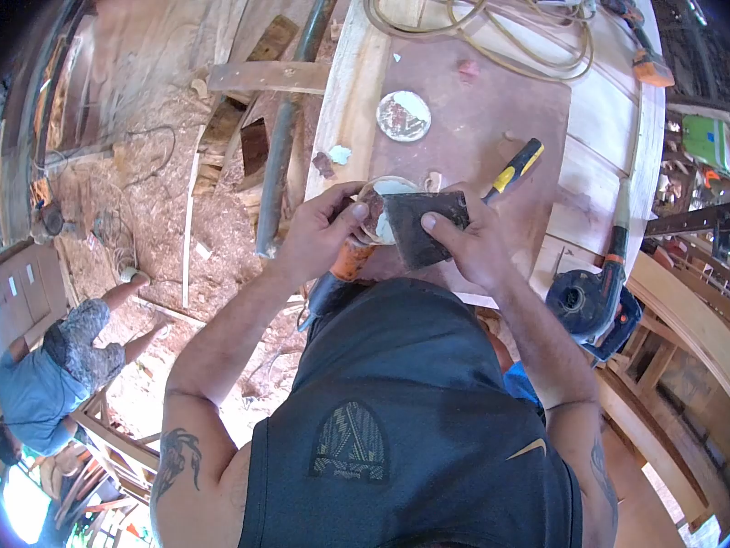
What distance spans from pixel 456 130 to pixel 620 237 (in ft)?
1.23

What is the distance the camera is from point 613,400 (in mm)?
1163

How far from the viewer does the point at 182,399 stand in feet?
0.85

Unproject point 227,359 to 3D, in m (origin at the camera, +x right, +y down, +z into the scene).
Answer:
(-0.176, 0.105, 0.314)

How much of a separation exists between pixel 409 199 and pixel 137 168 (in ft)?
5.67

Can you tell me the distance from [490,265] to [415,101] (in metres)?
0.29

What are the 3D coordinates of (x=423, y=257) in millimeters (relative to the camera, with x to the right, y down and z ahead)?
(76, -21, 359)

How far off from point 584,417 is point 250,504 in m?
0.38

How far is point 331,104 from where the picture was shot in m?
0.39

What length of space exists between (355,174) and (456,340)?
0.30m

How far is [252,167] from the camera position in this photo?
83.5 centimetres

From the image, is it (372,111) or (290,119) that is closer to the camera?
(372,111)

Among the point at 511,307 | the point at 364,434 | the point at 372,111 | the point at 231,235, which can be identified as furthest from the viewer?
the point at 231,235

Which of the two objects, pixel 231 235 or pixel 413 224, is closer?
pixel 413 224

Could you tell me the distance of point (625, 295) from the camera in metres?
0.38

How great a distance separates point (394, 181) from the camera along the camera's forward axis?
1.056 ft

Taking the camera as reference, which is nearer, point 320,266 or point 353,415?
point 353,415

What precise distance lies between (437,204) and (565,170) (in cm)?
34.6

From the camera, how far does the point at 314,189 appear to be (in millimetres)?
444

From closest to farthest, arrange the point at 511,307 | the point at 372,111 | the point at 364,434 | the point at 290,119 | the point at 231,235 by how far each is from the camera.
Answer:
1. the point at 364,434
2. the point at 511,307
3. the point at 372,111
4. the point at 290,119
5. the point at 231,235

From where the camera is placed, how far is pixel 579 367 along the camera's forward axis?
277 mm

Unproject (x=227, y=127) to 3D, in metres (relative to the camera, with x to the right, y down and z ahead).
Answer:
(-0.376, -0.402, 0.626)

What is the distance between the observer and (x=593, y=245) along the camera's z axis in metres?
0.48
